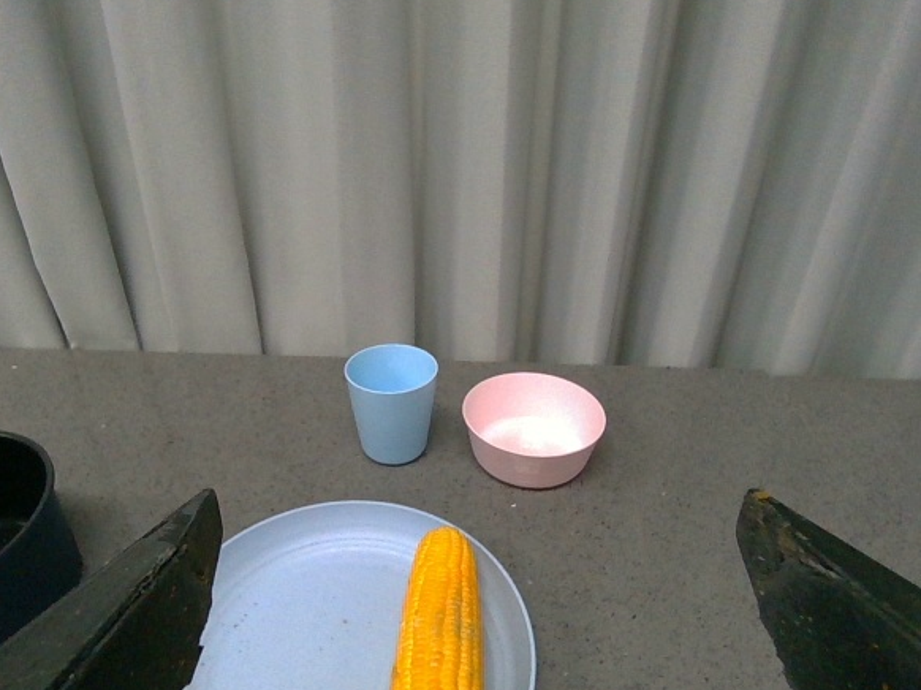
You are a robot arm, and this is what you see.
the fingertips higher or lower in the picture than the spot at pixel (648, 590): Higher.
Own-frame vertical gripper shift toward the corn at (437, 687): Down.
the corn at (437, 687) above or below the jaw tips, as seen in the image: Below.
